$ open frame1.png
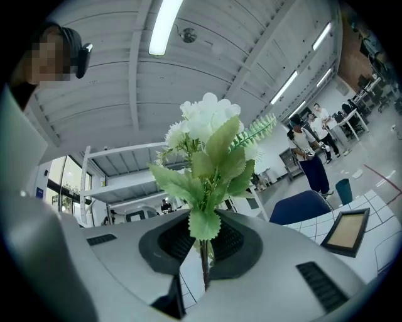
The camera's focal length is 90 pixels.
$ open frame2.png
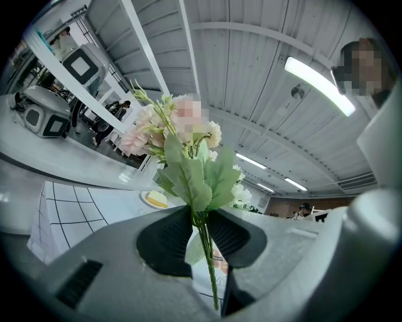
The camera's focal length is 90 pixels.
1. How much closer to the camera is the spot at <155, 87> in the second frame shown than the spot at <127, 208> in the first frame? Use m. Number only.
0.20
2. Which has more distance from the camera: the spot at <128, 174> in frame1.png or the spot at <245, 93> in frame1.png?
spot at <245, 93> in frame1.png
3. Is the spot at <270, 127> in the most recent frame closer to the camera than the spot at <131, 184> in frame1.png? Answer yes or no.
no
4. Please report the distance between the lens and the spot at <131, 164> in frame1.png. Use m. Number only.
1.20
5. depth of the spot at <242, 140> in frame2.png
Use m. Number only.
3.07
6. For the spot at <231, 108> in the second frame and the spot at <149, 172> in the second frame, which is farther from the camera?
spot at <231, 108> in the second frame
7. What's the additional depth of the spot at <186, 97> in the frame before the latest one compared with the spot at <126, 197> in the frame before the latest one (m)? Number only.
0.64
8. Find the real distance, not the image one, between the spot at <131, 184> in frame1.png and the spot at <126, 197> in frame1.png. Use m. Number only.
0.57
